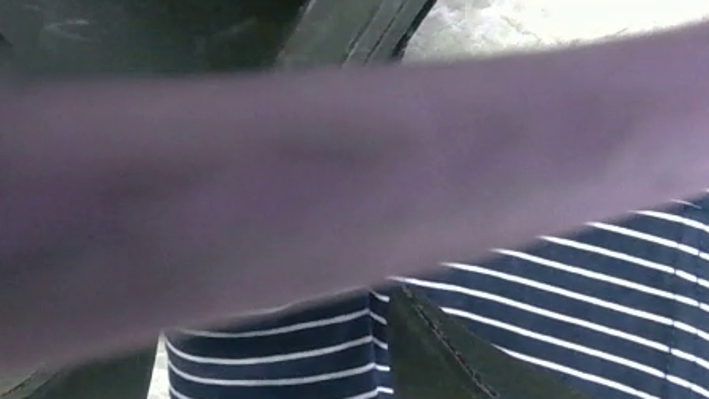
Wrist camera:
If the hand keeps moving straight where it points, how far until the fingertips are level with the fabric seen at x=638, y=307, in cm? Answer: 0.6 centimetres forward.
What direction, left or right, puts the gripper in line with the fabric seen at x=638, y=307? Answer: Confirmed: right.
